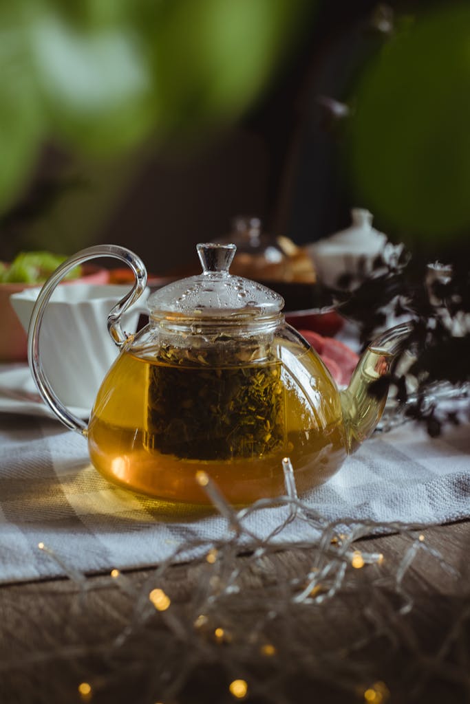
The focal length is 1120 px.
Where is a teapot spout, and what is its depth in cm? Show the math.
Position in the image: (361, 383)
Edge pixels: (347, 449), (397, 325)
Apparent span = √((397 - 347)² + (449 - 325)²) = 134 px
Physical span ≈ 7.5 cm
Depth = focal length · physical span / apparent span = 1120 · 7.5 / 134 = 62.7 cm
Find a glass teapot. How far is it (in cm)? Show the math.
Position in the image: (217, 390)
Edge pixels: (28, 350), (378, 421)
Apparent span = √((378 - 28)² + (421 - 350)²) = 357 px
Physical span ≈ 19.1 cm
Depth = focal length · physical span / apparent span = 1120 · 19.1 / 357 = 59.9 cm
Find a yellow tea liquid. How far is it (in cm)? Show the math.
Position in the image: (215, 454)
Edge pixels: (88, 433), (342, 427)
Apparent span = √((342 - 88)² + (433 - 427)²) = 254 px
Physical span ≈ 13.4 cm
Depth = focal length · physical span / apparent span = 1120 · 13.4 / 254 = 59.1 cm
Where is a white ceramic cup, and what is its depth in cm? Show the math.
Position in the image: (78, 335)
Edge pixels: (70, 406), (83, 284)
Apparent span = √((83 - 70)² + (406 - 284)²) = 123 px
Physical span ≈ 8.2 cm
Depth = focal length · physical span / apparent span = 1120 · 8.2 / 123 = 74.7 cm
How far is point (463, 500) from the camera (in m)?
0.603
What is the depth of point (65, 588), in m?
0.517
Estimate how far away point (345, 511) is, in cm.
59.8
